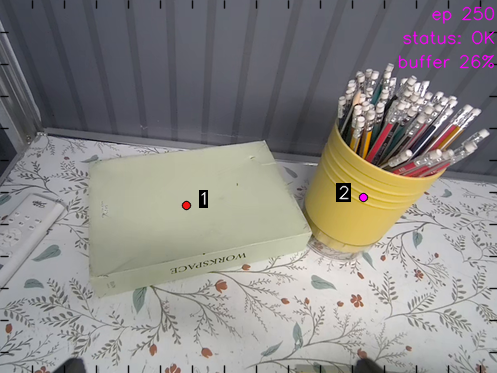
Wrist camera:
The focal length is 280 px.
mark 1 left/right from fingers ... 0.040 m to the left
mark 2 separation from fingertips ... 0.256 m
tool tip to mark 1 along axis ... 0.269 m
